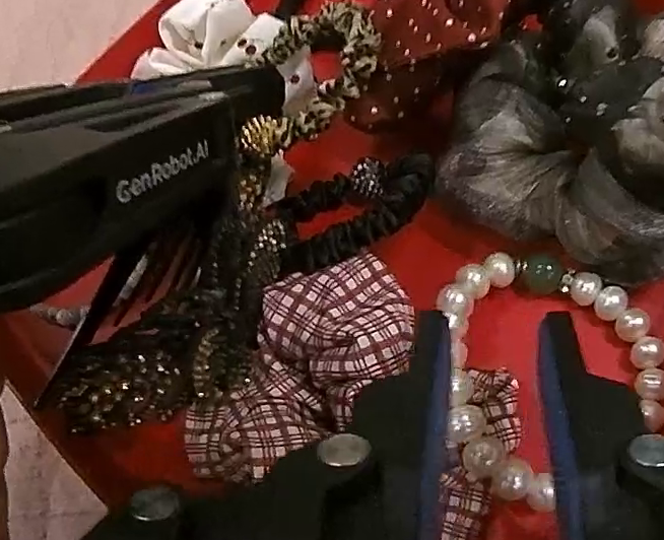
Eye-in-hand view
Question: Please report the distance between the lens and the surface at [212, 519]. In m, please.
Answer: 0.08 m

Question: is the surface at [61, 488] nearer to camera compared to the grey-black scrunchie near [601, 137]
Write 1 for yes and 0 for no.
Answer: 0

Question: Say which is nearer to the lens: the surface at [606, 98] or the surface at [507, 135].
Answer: the surface at [606, 98]

